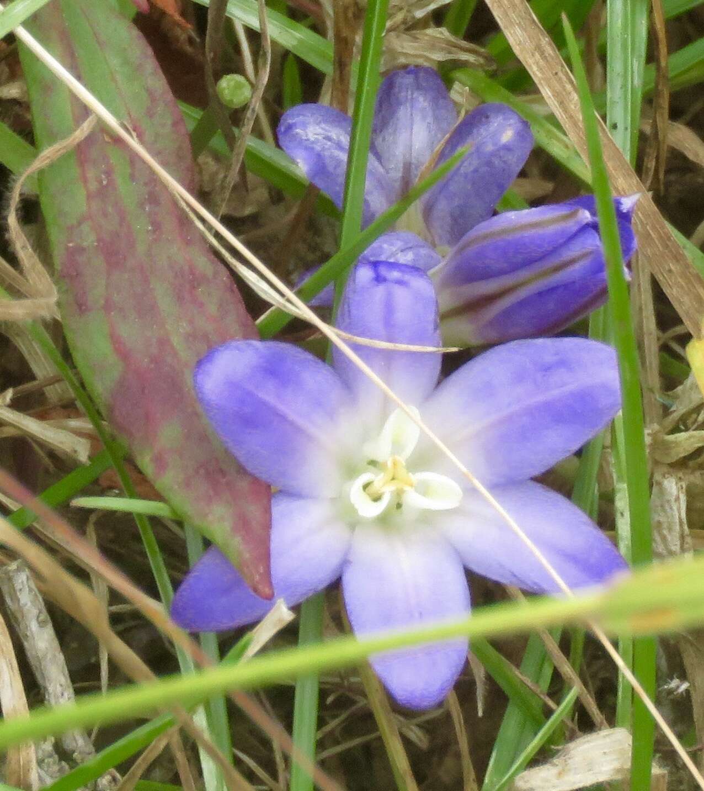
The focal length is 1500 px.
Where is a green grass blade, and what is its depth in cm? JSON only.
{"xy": [355, 247], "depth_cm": 12.2}
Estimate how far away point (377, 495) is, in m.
0.126
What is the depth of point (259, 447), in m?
0.117
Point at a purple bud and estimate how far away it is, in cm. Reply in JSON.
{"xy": [527, 273], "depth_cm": 12.6}
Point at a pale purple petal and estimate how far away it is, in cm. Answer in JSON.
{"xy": [526, 406], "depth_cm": 12.3}
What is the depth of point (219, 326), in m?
0.121
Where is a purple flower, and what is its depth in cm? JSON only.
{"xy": [402, 477], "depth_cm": 12.3}
